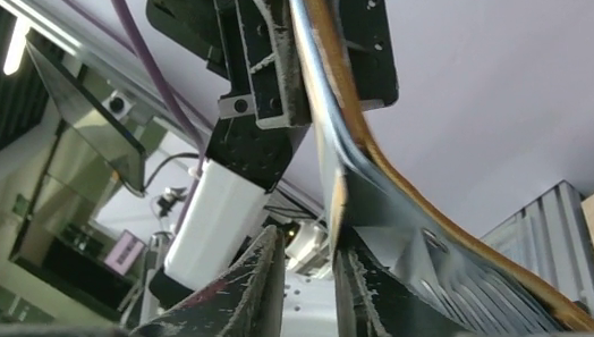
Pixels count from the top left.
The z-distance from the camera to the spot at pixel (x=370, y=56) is 20.5 cm.
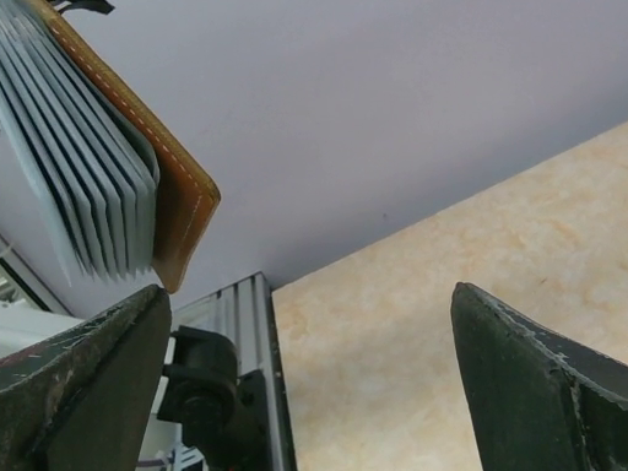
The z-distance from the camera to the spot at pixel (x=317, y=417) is 57.0 cm.
